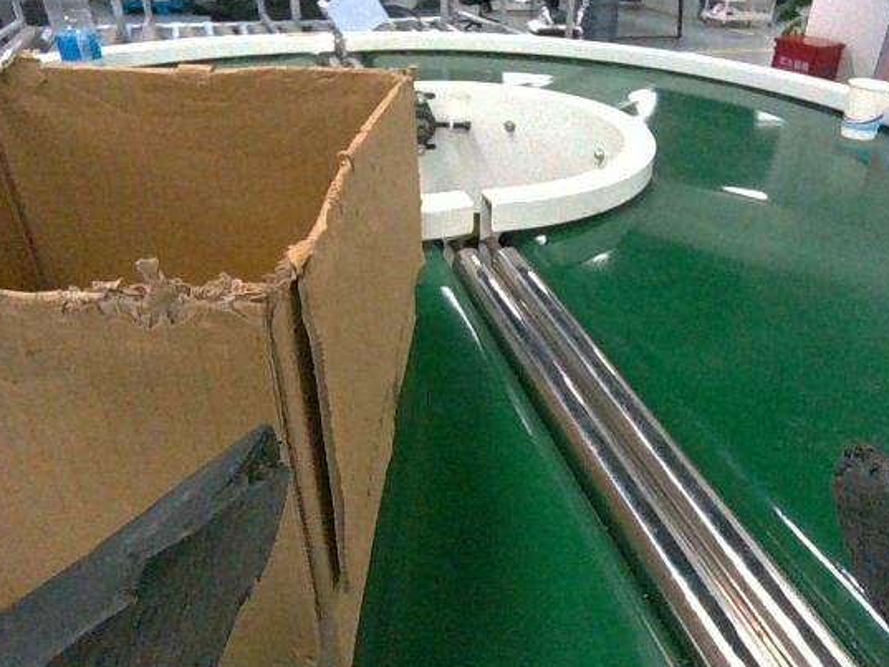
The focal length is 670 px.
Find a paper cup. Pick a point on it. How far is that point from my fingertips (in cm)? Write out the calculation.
Where the fingertips would meet: pixel (558, 451), depth ~ 10.1 cm
Paper cup: pixel (863, 105), depth ~ 106.9 cm
Ahead = object depth - fingertip depth = 106.9 - 10.1 = 96.8 cm
Right of the fingertips ~ 57.9 cm
Down from the fingertips ~ -33.9 cm
Straight-line distance = sqrt(ahead**2 + right**2 + down**2) = sqrt(96.8**2 + 57.9**2 + (-33.9)**2) = 117.8 cm
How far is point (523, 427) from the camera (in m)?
0.455
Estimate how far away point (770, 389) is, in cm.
50.3
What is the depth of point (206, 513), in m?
0.077
